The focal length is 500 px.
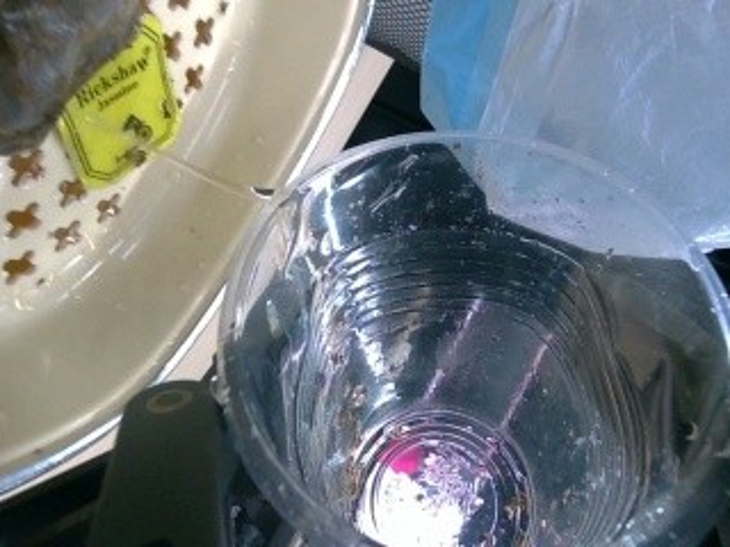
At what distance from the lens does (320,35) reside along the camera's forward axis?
0.129 m

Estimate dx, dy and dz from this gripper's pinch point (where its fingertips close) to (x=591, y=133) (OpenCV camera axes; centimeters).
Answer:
(6.3, -5.7, 5.9)

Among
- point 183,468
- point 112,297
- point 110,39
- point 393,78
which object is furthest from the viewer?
point 393,78

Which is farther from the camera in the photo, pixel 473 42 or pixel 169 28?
pixel 473 42

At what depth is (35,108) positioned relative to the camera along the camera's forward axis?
0.076m

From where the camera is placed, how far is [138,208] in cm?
12.7

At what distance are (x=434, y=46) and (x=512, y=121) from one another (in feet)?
0.132

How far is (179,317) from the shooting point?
129 mm

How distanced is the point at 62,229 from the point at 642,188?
180 mm

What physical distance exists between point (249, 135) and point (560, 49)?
0.105 metres

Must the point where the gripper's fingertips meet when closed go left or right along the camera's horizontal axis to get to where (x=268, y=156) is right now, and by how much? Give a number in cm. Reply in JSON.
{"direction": "left", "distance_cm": 4.4}

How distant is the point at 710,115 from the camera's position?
14.8cm

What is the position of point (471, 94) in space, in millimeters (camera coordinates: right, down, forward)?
(41, -69, 187)

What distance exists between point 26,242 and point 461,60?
14.7 cm

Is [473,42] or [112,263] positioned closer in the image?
[112,263]

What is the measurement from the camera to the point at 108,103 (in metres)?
0.105

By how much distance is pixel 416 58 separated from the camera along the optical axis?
0.266 m

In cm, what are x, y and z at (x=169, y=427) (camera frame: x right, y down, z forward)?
(-2.5, 2.0, 6.7)

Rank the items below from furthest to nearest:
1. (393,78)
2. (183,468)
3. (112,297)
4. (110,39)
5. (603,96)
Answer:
(393,78) → (603,96) → (112,297) → (110,39) → (183,468)

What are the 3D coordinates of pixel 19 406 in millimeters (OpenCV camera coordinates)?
(-69, 27, 105)

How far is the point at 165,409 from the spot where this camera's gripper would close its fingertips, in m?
0.062

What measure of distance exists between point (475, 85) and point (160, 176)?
0.385ft

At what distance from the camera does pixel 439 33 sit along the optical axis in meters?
0.177

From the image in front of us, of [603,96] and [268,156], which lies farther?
[603,96]

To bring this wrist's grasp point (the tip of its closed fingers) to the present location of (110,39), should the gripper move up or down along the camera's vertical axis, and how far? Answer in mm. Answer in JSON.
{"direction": "up", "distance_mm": 47}

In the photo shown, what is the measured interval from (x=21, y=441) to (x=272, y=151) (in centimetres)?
8.5

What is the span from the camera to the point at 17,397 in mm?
106
